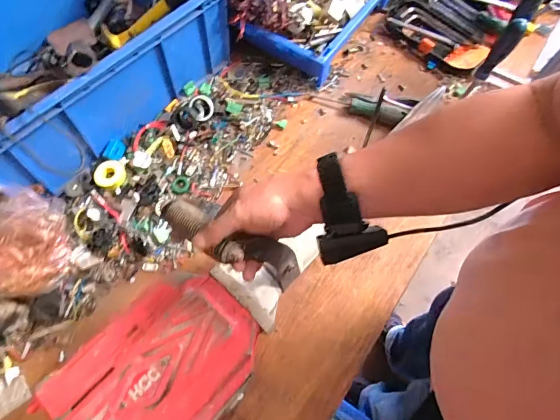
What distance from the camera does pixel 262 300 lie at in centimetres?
50.8

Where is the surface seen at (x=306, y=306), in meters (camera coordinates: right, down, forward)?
(0.038, 0.147, 0.601)

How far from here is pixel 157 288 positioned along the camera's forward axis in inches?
19.23

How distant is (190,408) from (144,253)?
253mm

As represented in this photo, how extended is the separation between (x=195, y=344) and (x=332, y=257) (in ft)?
0.65

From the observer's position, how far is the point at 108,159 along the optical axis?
0.64m

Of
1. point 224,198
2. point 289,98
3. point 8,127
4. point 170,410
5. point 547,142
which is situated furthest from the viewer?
point 289,98

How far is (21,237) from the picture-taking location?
0.52 m

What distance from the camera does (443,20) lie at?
825 millimetres

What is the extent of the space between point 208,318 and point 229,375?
6.9cm

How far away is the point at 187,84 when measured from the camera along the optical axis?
0.71 meters

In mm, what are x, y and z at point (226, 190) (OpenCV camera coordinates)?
(-95, -35, 670)

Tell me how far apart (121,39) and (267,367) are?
2.025ft

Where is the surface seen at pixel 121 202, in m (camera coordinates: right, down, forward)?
(-0.266, -0.013, 0.632)

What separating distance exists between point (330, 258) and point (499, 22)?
0.70 metres

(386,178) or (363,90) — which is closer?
(386,178)

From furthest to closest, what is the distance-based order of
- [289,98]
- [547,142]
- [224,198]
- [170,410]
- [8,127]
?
[289,98]
[224,198]
[8,127]
[170,410]
[547,142]

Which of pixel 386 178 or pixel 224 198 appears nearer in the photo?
pixel 386 178

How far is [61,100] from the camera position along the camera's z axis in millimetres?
511

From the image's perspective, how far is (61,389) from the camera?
0.43m

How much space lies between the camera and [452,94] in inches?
30.49

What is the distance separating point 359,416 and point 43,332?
654 millimetres

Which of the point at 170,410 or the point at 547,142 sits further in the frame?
the point at 170,410
